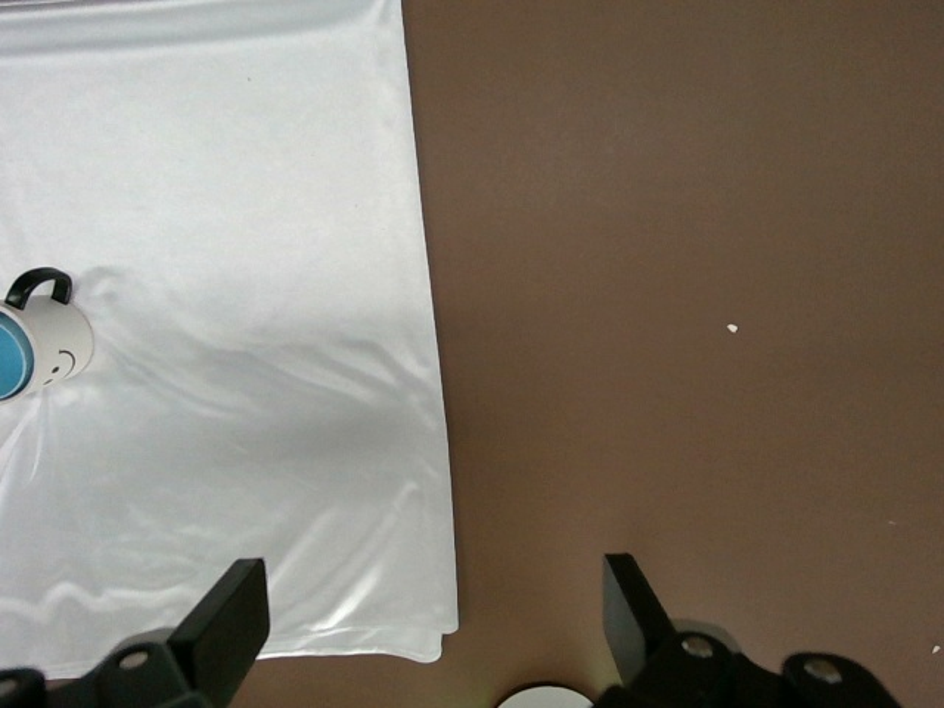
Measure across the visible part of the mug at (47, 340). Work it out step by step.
True size ≈ 10.9 cm
Edges: (47, 267), (47, 385)
Size in the image = 385 − 267 = 118 px
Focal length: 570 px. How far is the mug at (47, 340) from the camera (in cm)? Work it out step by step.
Distance from the camera = focal length × true size / size in the image = 570 × 10.9 / 118 = 52.7 cm
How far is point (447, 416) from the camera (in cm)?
60.2
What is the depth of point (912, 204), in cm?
55.1
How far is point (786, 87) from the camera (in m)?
0.53
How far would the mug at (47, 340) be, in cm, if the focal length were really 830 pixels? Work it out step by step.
Distance from the camera = focal length × true size / size in the image = 830 × 10.9 / 118 = 76.7 cm
